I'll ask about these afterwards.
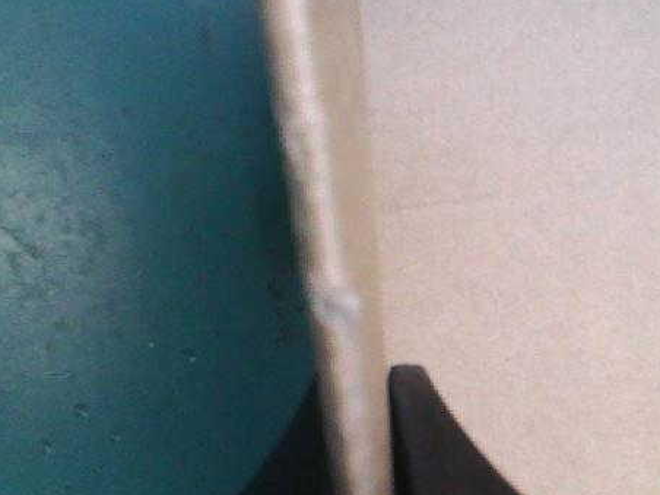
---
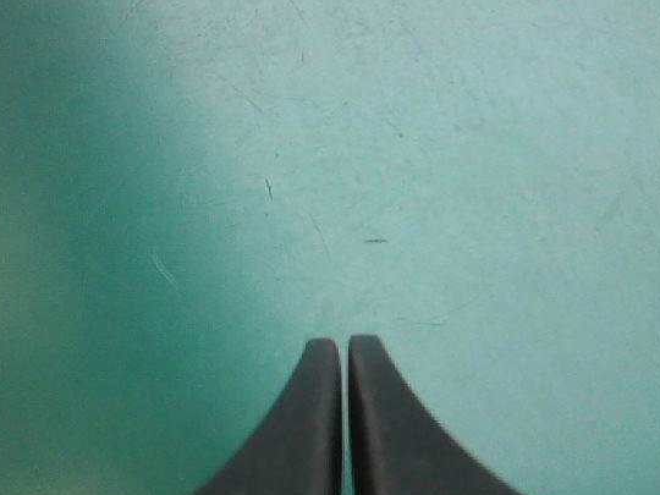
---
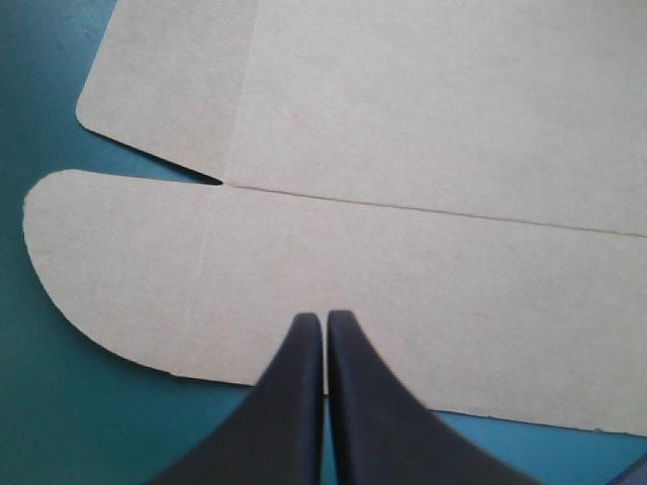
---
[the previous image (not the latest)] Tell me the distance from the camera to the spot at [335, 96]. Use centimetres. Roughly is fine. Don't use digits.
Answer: twenty-six centimetres
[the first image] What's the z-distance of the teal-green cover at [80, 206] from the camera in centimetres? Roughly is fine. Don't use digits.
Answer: sixteen centimetres
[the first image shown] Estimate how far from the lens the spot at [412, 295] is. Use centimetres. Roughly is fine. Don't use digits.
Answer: sixteen centimetres
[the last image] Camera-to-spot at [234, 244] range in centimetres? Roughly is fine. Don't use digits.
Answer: twenty-five centimetres
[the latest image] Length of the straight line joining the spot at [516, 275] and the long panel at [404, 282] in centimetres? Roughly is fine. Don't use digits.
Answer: six centimetres
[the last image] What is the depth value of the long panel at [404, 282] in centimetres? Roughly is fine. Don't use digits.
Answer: twenty-five centimetres
